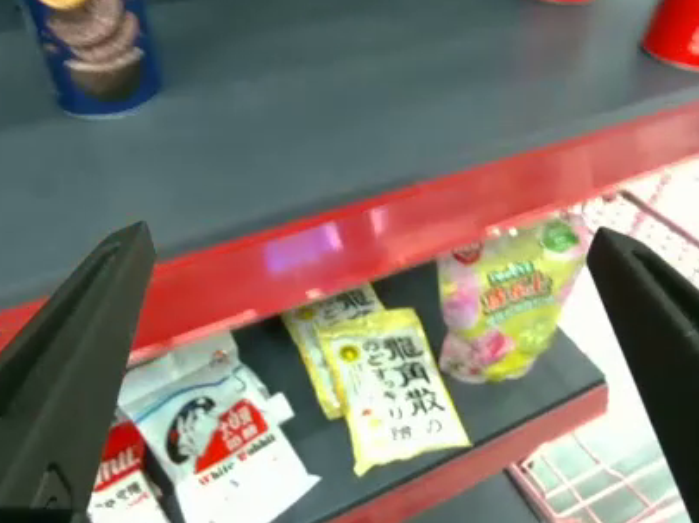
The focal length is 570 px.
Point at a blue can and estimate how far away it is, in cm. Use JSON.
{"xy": [85, 12], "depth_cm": 29.2}
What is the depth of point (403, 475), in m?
0.609
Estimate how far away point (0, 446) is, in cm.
7.5
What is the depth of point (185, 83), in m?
0.363
